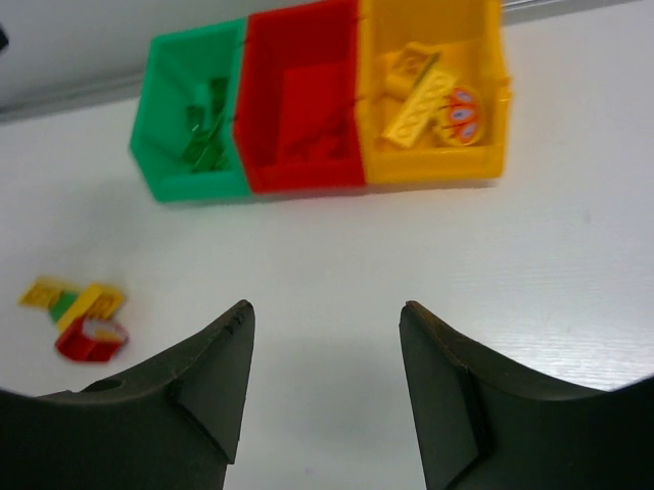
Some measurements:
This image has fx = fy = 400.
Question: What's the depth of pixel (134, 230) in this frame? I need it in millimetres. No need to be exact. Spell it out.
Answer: Four hundred eighty-three millimetres

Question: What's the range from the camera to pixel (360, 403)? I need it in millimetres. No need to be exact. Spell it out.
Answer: Three hundred fifty-three millimetres

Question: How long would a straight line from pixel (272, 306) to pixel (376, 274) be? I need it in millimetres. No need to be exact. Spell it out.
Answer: One hundred ten millimetres

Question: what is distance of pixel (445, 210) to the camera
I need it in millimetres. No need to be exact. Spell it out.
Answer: Three hundred eighty millimetres

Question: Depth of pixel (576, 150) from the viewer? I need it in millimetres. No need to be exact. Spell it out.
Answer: Three hundred sixty-one millimetres

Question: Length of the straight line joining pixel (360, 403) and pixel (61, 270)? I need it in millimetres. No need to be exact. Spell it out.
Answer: Four hundred eight millimetres

